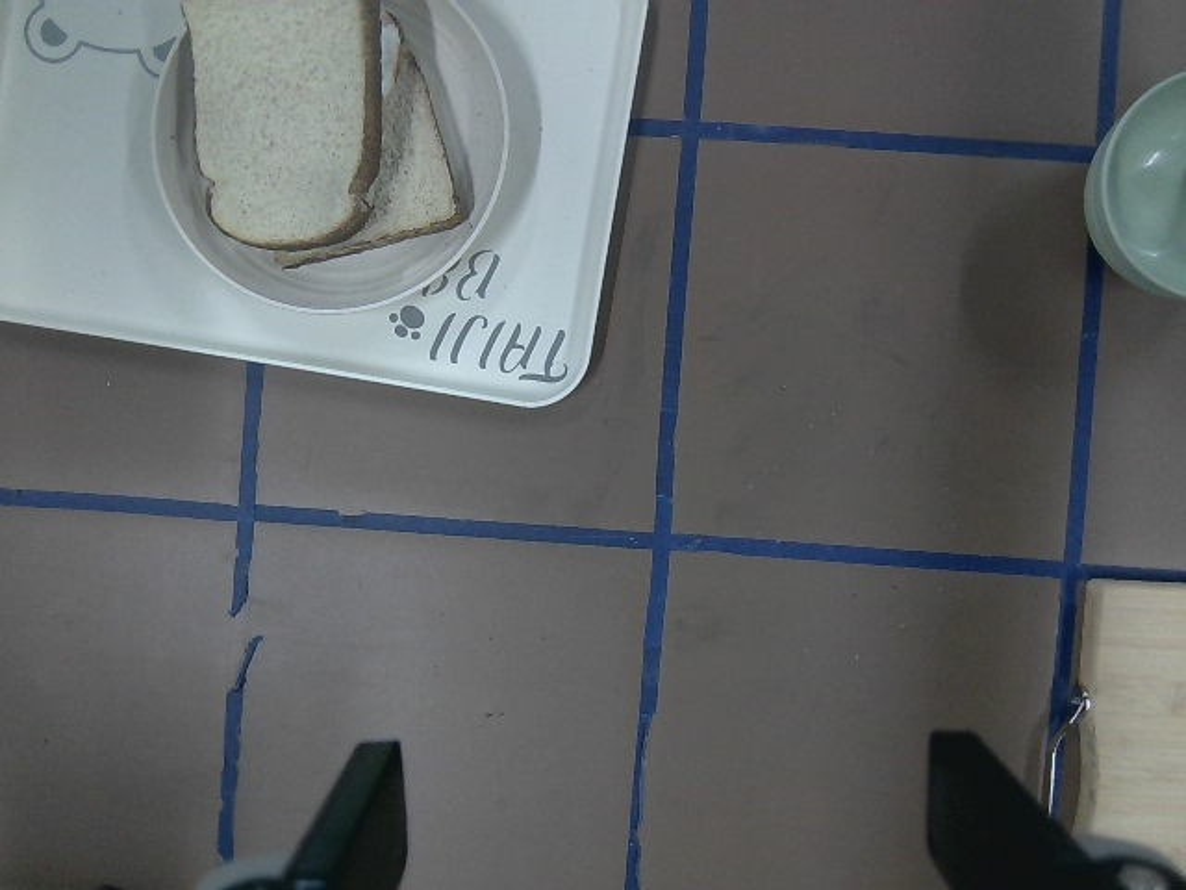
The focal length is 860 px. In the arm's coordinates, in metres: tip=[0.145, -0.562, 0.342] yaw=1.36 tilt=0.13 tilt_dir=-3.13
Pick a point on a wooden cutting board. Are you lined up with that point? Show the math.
Wooden cutting board: pixel (1135, 622)
Spot straight below the gripper: (637, 564)
Error right in the image ≈ 0.280 m
Error up in the image ≈ -0.035 m
Image right, in the arm's axes = (cos(yaw), sin(yaw)) = (cos(1.36), sin(1.36)) = (0.209, 0.978)
Image up, in the arm's axes = (-sin(yaw), cos(yaw)) = (-0.978, 0.209)
Move = error right · image right + error up · image up = 0.280 · (0.209, 0.978) + (-0.035) · (-0.978, 0.209) = (0.093, 0.267) m
New position = tip + move = (0.145, -0.562) + (0.093, 0.267) = (0.238, -0.295) m
Distance to move = √(0.093² + 0.267²) = 0.283 m
Lined up (within 0.02 m)? 0.283 ≥ 0.02, so no
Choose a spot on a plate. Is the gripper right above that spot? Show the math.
Plate: pixel (458, 65)
Spot straight below the gripper: (637, 564)
Error right in the image ≈ -0.100 m
Error up in the image ≈ 0.291 m
Image right, in the arm's axes = (cos(yaw), sin(yaw)) = (cos(1.36), sin(1.36)) = (0.209, 0.978)
Image up, in the arm's axes = (-sin(yaw), cos(yaw)) = (-0.978, 0.209)
Move = error right · image right + error up · image up = -0.100 · (0.209, 0.978) + 0.291 · (-0.978, 0.209) = (-0.305, -0.037) m
New position = tip + move = (0.145, -0.562) + (-0.305, -0.037) = (-0.160, -0.599) m
Distance to move = √((-0.305)² + (-0.037)²) = 0.307 m
Lined up (within 0.02 m)? 0.307 ≥ 0.02, so no
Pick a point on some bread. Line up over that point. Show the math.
Bread: pixel (286, 69)
Spot straight below the gripper: (637, 564)
Error right in the image ≈ -0.183 m
Error up in the image ≈ 0.270 m
Image right, in the arm's axes = (cos(yaw), sin(yaw)) = (cos(1.36), sin(1.36)) = (0.209, 0.978)
Image up, in the arm's axes = (-sin(yaw), cos(yaw)) = (-0.978, 0.209)
Move = error right · image right + error up · image up = -0.183 · (0.209, 0.978) + 0.270 · (-0.978, 0.209) = (-0.302, -0.123) m
New position = tip + move = (0.145, -0.562) + (-0.302, -0.123) = (-0.157, -0.685) m
Distance to move = √((-0.302)² + (-0.123)²) = 0.326 m
Lined up to begin with (within 0.02 m)? 0.326 ≥ 0.02, so no
